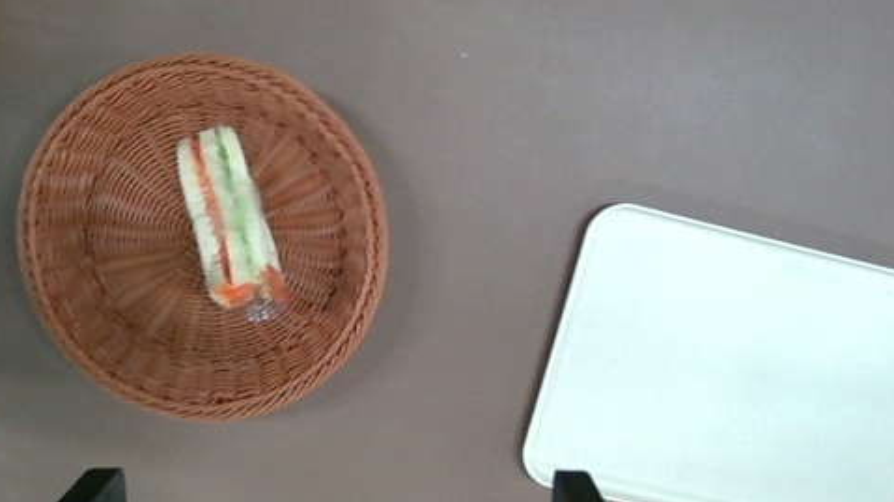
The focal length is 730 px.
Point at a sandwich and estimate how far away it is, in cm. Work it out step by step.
Location: (228, 217)
Endpoints: (193, 227), (261, 210)
Size in the image = sqrt((261 - 193)**2 + (227 - 210)**2) = 70 px
Actual size ~ 5.1 cm
Depth = focal length * actual size / size in the image = 730 * 5.1 / 70 = 53.2 cm
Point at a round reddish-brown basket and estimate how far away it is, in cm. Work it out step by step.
Location: (114, 275)
Endpoints: (17, 237), (387, 237)
Size in the image = 387 - 17 = 370 px
Actual size ~ 29.2 cm
Depth = focal length * actual size / size in the image = 730 * 29.2 / 370 = 57.6 cm
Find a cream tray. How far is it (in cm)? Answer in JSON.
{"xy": [756, 377], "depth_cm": 64.9}
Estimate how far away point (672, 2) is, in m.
0.596
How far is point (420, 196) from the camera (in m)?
0.620
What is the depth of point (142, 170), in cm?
60.1
